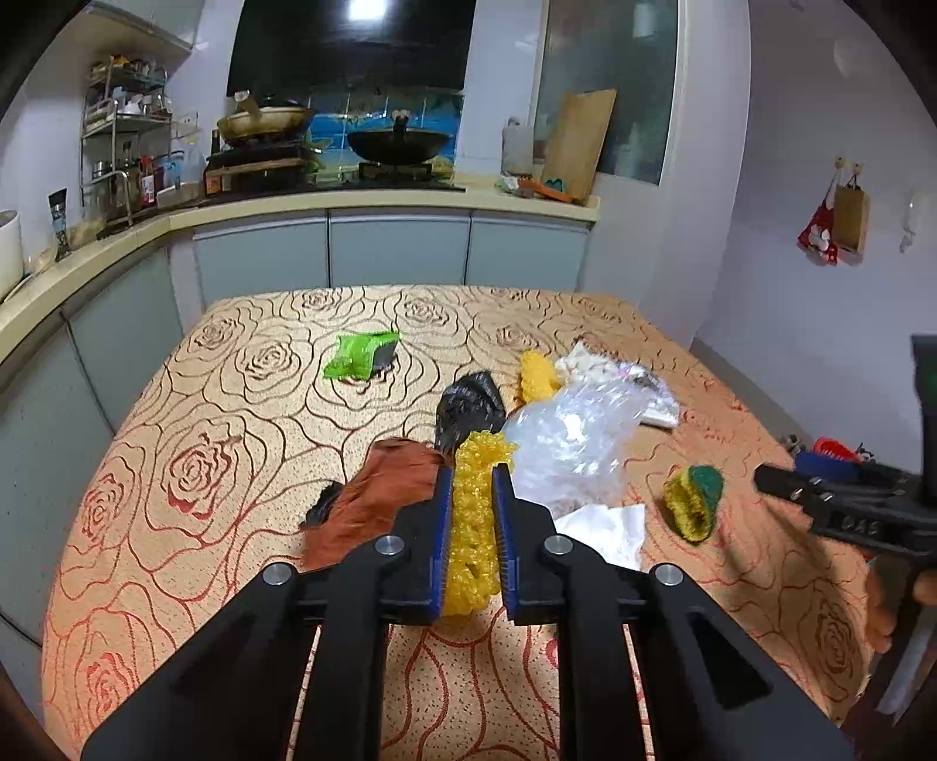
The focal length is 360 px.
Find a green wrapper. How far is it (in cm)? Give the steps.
Position in the image: (359, 353)
Opposite edges: (331, 357), (394, 354)
Size in the image = sqrt((394 - 331)^2 + (357 - 354)^2) = 63 px
Real size: about 5.7 cm
Distance from the camera = focal length * real size / size in the image = 360 * 5.7 / 63 = 32.6 cm
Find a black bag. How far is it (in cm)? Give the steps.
Position in the image: (468, 410)
Opposite edges: (434, 428), (500, 393)
Size in the image = sqrt((500 - 434)^2 + (428 - 393)^2) = 75 px
Real size: about 5.1 cm
Distance from the camera = focal length * real size / size in the image = 360 * 5.1 / 75 = 24.5 cm
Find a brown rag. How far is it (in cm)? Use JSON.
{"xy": [375, 498], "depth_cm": 15.2}
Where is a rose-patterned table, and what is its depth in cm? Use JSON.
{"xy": [175, 410], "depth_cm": 23.9}
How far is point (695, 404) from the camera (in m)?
0.333
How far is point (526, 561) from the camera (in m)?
0.072
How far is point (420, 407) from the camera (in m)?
0.285
